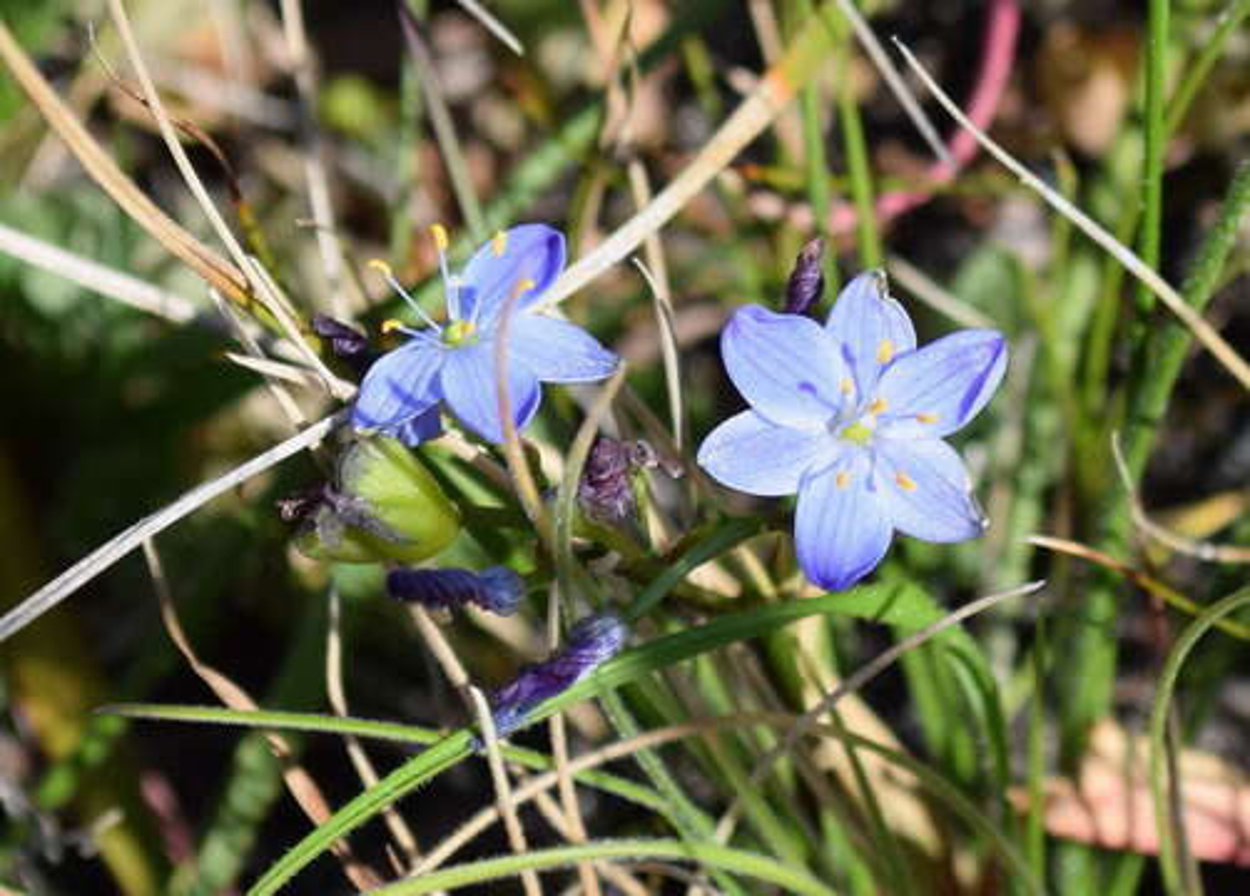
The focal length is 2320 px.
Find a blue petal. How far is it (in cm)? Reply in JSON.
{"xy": [840, 523], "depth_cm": 14.1}
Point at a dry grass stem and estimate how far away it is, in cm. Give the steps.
Position in the image: (870, 675)
Opposite edges: (718, 825), (1044, 583)
Apparent size = sqrt((1044 - 718)^2 + (825 - 583)^2) = 406 px
Real size ≈ 2.5 cm
Depth = focal length * real size / apparent size = 2320 * 2.5 / 406 = 14.3 cm
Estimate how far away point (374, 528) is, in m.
0.140
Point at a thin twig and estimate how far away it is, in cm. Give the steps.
Position in the image: (354, 740)
Opposite edges: (329, 591), (409, 867)
Apparent size = sqrt((409 - 329)^2 + (867 - 591)^2) = 287 px
Real size ≈ 2.0 cm
Depth = focal length * real size / apparent size = 2320 * 2.0 / 287 = 16.2 cm
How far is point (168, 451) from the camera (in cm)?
21.0
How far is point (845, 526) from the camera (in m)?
0.141
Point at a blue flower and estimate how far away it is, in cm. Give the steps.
Position in the image: (855, 426)
Opposite edges: (760, 307), (935, 541)
Apparent size = sqrt((935 - 760)^2 + (541 - 307)^2) = 292 px
Real size ≈ 1.8 cm
Depth = focal length * real size / apparent size = 2320 * 1.8 / 292 = 14.3 cm
